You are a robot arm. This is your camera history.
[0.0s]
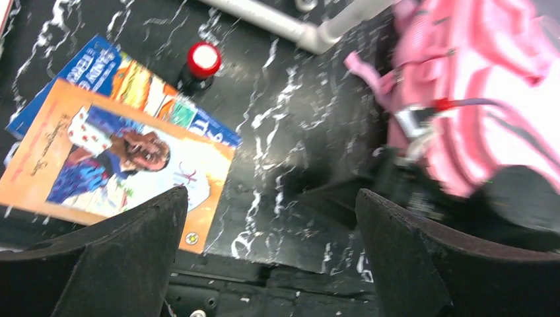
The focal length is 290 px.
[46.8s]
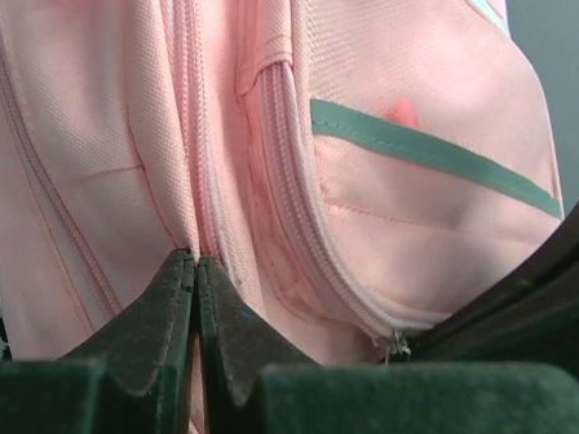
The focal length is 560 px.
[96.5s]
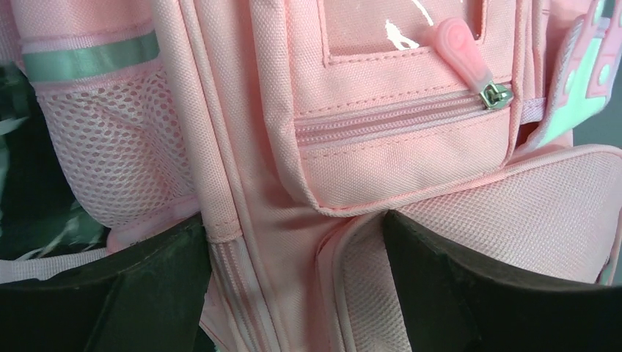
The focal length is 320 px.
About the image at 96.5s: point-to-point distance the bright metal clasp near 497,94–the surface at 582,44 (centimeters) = 5.9
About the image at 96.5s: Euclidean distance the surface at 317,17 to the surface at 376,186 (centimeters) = 6.6
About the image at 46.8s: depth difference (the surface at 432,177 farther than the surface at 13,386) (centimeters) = 15.9
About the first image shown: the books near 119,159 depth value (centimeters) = 29.9
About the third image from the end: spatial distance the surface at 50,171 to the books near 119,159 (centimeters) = 6.1
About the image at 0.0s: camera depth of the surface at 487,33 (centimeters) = 40.3
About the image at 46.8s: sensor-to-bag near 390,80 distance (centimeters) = 18.2
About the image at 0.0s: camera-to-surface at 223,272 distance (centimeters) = 36.5
